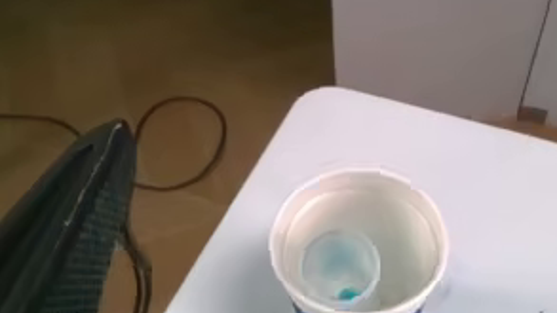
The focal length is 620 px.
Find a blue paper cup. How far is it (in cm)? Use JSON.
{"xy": [360, 291], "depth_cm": 26.1}
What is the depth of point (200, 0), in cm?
182.6
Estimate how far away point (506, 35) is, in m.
1.167
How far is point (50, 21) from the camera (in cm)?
182.0
